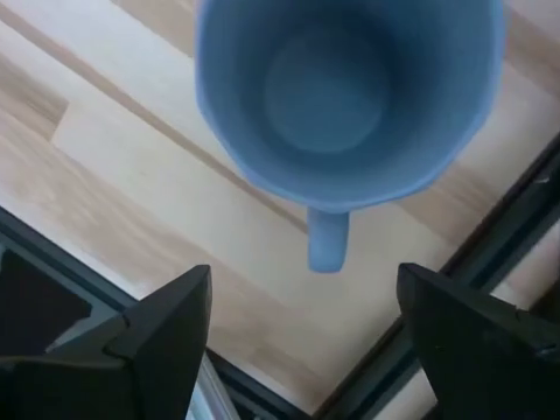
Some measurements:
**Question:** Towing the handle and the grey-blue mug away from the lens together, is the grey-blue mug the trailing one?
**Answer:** no

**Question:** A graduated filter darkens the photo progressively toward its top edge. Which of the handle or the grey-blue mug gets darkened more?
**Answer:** the grey-blue mug

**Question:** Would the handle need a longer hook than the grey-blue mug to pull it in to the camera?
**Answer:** no

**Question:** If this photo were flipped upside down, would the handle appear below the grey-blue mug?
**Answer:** no

